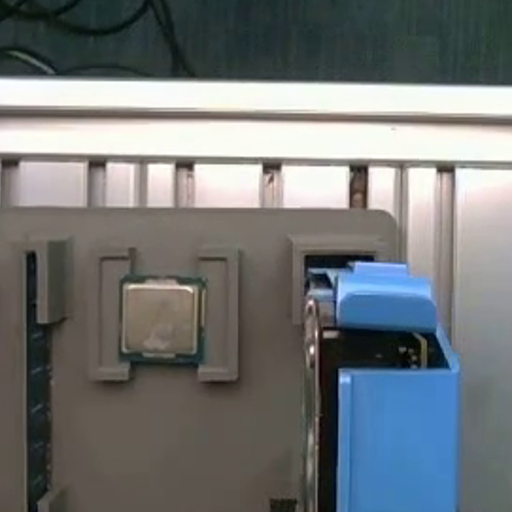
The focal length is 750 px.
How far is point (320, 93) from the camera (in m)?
0.342
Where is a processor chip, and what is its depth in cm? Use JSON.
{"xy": [161, 307], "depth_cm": 32.1}
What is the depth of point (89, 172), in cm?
34.2
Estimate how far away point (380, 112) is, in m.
0.343
